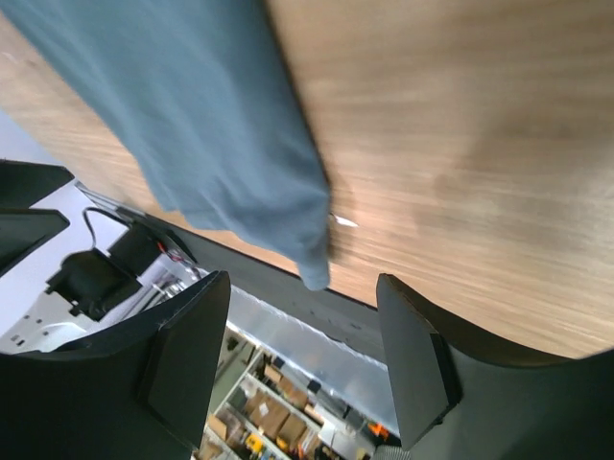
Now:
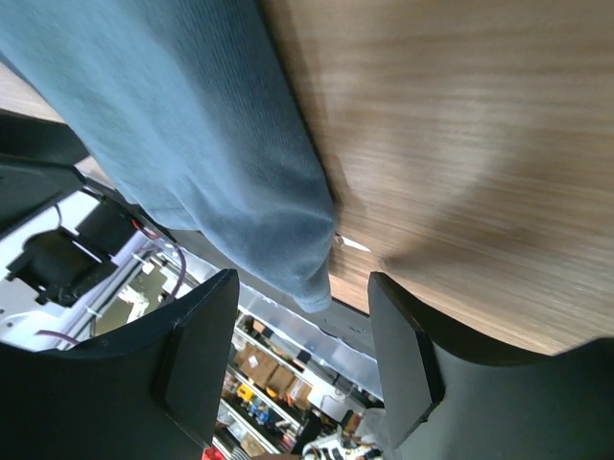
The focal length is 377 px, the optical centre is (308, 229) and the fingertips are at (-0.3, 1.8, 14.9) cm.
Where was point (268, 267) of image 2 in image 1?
[278, 239]
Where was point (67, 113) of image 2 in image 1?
[133, 122]
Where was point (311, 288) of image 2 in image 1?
[312, 258]
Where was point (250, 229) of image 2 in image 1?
[265, 212]
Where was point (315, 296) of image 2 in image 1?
[315, 268]
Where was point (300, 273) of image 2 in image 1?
[303, 241]
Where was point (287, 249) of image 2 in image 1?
[293, 221]
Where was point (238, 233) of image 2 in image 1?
[256, 217]
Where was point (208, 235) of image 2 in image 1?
[232, 225]
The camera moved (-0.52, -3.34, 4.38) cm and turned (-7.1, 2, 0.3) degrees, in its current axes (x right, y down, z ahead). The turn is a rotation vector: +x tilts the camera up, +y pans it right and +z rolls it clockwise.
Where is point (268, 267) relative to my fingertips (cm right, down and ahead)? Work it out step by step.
Same point in image 1: (278, 239)
Lens distortion: small
With the camera's turn undone = (278, 239) rotated by (7.1, -2, -0.3) degrees = (264, 192)
Disparity in y = 192 - 267 = -75 px
Pixels from centre = 192 - 229 = -37 px
Depth = (focal length · move down - pixels from centre · move ahead) / disparity = (377 · (-3.34) - (-37) · 4.38) / (-75) = (-1259.18 - (-162.06)) / (-75) = -1097.12 / (-75) = 14.6 cm
Right of the camera = (x - centre x) · depth / focal length = (268 - 308) · 14.6 / 377 = -1.5 cm
Down from the camera = (y - centre y) · depth / focal length = (267 - 229) · 14.6 / 377 = 1.5 cm
From the fingertips = (right, down, depth) - fingertips = (-1.5, 1.5, 14.6) - (-0.3, 1.8, 14.9) = (-1.2, -0.3, -0.3) cm
Between the fingers? yes
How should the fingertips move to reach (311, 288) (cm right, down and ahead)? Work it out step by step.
Same point in image 1: (312, 258)
Lens distortion: small
With the camera's turn undone = (312, 258) rotated by (7.1, -2, -0.3) degrees = (299, 211)
Disparity in y = 211 - 288 = -77 px
Pixels from centre = 211 - 229 = -18 px
Depth = (focal length · move down - pixels from centre · move ahead) / disparity = (377 · (-3.34) - (-18) · 4.38) / (-77) = (-1259.18 - (-78.84)) / (-77) = -1180.34 / (-77) = 15.3 cm
Right of the camera = (x - centre x) · depth / focal length = (311 - 308) · 15.3 / 377 = 0.1 cm
Down from the camera = (y - centre y) · depth / focal length = (288 - 229) · 15.3 / 377 = 2.4 cm
From the fingertips = (right, down, depth) - fingertips = (0.1, 2.4, 15.3) - (-0.3, 1.8, 14.9) = (0.4, 0.6, 0.4) cm
Between the fingers? yes
